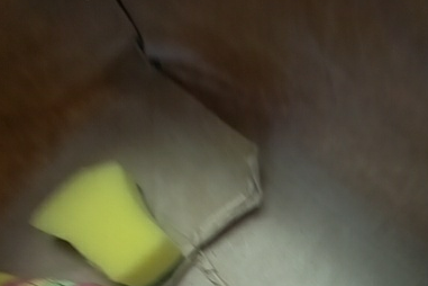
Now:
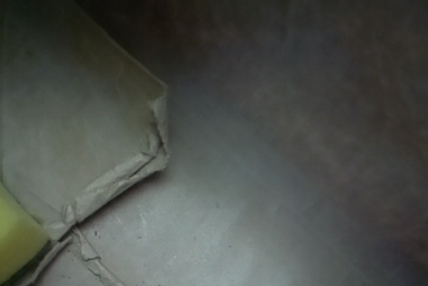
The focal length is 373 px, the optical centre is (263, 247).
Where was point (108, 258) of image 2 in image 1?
[221, 271]
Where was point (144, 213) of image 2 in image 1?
[246, 239]
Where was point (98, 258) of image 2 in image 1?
[214, 270]
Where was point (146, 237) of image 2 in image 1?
[248, 256]
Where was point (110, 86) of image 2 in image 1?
[223, 152]
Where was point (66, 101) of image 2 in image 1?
[194, 165]
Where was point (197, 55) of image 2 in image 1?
[281, 123]
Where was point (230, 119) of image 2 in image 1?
[310, 166]
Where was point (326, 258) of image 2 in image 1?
[395, 270]
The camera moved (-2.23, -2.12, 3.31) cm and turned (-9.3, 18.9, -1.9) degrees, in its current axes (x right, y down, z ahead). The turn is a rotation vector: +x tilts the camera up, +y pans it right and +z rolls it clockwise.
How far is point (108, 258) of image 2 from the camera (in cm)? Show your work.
In image 1: (221, 271)
Lens distortion: small
Corrected for the turn = (221, 271) rotated by (9.3, -18.9, 1.9) degrees = (86, 205)
Parallax in y = 205 - 258 = -53 px
Pixels from centre = 205 - 247 = -42 px
Depth = (focal length · move down - pixels from centre · move ahead) / parallax = (373 · (-2.12) - (-42) · 3.31) / (-53) = (-790.76 - (-139.02)) / (-53) = -651.74 / (-53) = 12.3 cm
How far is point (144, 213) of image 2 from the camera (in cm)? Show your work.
In image 1: (246, 239)
Lens distortion: small
Corrected for the turn = (246, 239) rotated by (9.3, -18.9, 1.9) degrees = (116, 171)
Parallax in y = 171 - 213 = -42 px
Pixels from centre = 171 - 247 = -76 px
Depth = (focal length · move down - pixels from centre · move ahead) / parallax = (373 · (-2.12) - (-76) · 3.31) / (-42) = (-790.76 - (-251.56)) / (-42) = -539.2 / (-42) = 12.8 cm
